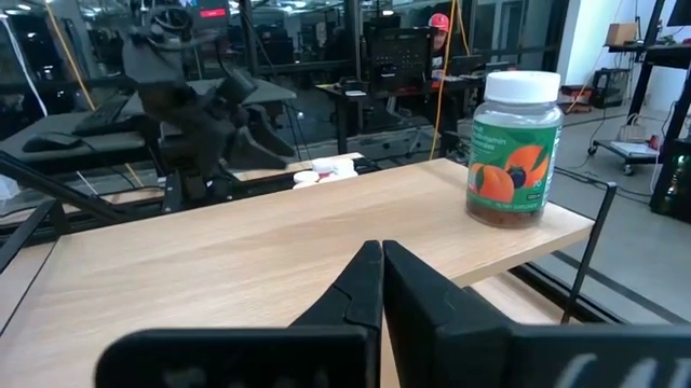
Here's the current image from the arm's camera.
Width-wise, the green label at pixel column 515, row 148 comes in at 60 millimeters.
